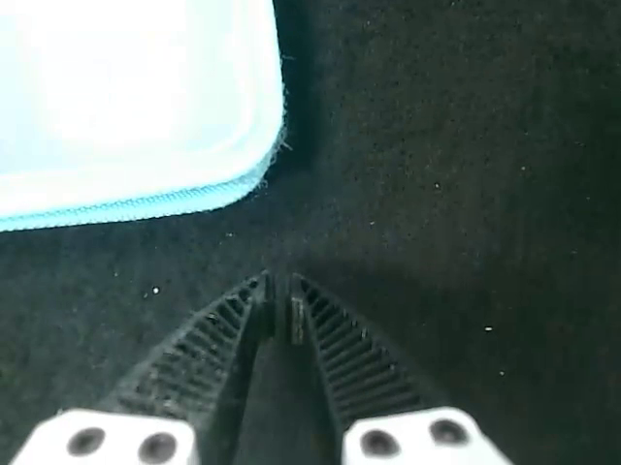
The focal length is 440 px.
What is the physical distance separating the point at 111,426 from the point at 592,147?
159 mm

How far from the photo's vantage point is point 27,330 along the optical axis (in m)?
0.14

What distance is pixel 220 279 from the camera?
14.2 centimetres

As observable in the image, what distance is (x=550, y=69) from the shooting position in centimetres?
14.8

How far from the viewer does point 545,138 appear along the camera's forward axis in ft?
0.48

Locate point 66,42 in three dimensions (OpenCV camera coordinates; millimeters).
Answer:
(-80, -60, 138)

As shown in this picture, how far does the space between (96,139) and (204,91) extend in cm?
3.5

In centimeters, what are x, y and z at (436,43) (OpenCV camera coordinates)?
(4.0, -6.4, 14.9)

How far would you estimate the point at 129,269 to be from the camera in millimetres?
142

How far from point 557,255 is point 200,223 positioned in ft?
0.39

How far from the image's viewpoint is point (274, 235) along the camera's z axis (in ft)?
0.48

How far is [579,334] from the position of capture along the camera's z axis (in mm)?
143

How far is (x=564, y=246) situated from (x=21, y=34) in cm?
19.1

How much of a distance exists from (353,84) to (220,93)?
0.145ft

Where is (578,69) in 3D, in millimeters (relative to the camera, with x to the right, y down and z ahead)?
(88, -55, 148)

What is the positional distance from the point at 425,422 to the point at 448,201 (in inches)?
3.25

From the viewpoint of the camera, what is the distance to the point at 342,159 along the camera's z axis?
14.7 centimetres

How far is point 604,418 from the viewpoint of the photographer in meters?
0.14
